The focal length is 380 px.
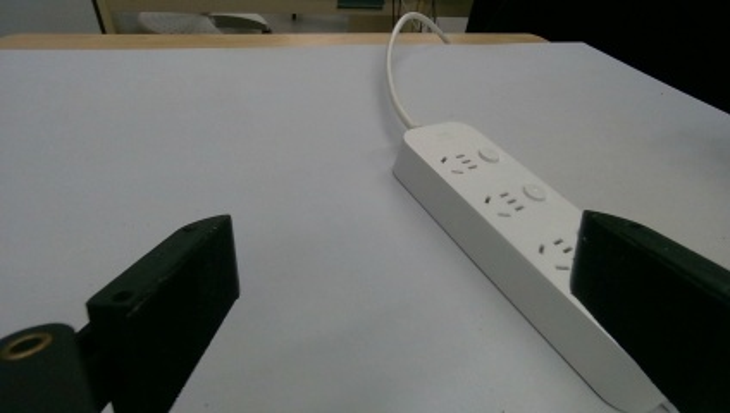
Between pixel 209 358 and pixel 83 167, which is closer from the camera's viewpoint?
pixel 209 358

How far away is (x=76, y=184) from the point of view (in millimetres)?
221

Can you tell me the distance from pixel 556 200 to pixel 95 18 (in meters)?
1.379

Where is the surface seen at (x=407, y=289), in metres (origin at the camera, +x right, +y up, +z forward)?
(0.023, -0.045, 0.203)

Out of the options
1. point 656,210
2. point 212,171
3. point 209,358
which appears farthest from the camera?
point 656,210

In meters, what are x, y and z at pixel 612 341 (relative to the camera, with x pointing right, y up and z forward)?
(0.110, -0.060, 0.165)

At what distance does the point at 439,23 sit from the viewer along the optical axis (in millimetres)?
1602

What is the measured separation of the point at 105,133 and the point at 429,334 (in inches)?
10.00

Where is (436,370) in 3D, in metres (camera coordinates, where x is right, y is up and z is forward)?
(0.033, -0.076, 0.172)

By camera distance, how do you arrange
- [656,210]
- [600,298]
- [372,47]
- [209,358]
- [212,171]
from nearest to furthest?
[600,298] → [209,358] → [212,171] → [656,210] → [372,47]

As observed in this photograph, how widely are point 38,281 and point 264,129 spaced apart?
17.0 cm

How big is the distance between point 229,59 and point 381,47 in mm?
188

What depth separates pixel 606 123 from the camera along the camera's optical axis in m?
0.411

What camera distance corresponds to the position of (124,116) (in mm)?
277

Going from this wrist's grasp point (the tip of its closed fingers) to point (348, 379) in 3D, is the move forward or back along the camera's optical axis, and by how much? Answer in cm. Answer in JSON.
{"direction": "forward", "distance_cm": 4.9}

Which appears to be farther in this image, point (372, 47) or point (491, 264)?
point (372, 47)

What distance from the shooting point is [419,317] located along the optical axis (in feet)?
0.629

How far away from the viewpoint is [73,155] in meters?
0.239

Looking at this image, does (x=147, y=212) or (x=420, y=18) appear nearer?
(x=147, y=212)

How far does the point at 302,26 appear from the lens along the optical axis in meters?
2.089

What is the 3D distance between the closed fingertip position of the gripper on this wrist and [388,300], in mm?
93

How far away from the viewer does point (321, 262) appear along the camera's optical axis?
0.208 meters

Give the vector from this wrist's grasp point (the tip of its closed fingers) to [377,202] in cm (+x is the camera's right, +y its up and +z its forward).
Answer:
(-0.1, 1.1, 13.9)

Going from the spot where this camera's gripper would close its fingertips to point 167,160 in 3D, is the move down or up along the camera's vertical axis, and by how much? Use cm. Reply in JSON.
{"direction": "up", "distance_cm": 3.8}

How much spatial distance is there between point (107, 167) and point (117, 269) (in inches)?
3.41

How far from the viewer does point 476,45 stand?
0.528m

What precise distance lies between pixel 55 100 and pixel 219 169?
0.148 meters
